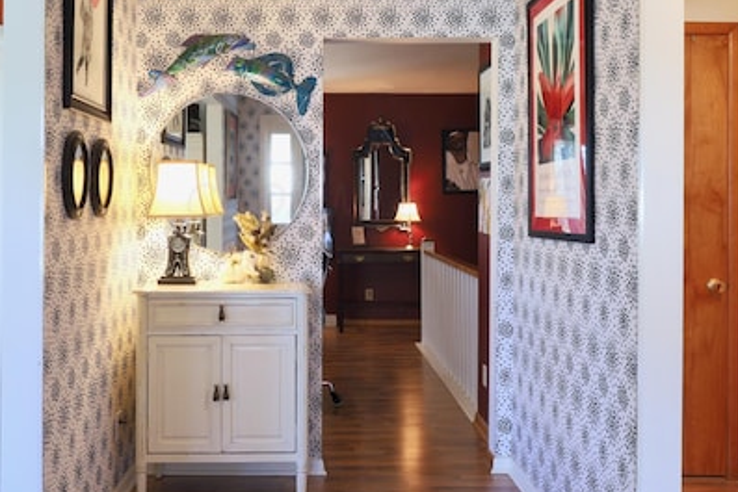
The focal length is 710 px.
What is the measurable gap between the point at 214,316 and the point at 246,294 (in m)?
0.18

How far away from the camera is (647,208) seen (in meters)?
2.27

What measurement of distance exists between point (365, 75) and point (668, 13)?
4864 mm

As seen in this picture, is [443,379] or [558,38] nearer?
[558,38]

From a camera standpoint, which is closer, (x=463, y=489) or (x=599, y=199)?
(x=599, y=199)

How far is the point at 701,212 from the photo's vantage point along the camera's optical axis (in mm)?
3790

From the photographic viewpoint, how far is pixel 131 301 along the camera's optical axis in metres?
3.43

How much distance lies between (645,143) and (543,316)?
1188 millimetres

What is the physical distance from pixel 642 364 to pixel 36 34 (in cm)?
219

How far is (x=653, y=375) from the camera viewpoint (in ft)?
7.48

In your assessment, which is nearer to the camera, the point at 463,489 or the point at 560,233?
the point at 560,233

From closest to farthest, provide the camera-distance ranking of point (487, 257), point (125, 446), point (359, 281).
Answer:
point (125, 446) < point (487, 257) < point (359, 281)

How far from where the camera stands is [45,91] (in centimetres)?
223

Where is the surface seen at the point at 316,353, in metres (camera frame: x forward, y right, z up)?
(3.77, -0.28, -0.56)

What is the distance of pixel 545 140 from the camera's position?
123 inches

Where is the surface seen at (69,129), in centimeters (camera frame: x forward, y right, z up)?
(248, -109, 42)

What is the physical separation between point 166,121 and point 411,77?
395 cm

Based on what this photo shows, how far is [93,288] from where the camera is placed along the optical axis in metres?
2.78

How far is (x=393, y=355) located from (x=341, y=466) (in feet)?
9.19

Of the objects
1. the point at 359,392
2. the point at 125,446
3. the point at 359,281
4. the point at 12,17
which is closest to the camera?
the point at 12,17

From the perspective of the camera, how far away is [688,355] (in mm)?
3809

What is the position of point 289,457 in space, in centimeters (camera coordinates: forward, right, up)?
(325, -36, -95)

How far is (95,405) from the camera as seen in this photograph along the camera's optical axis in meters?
2.87
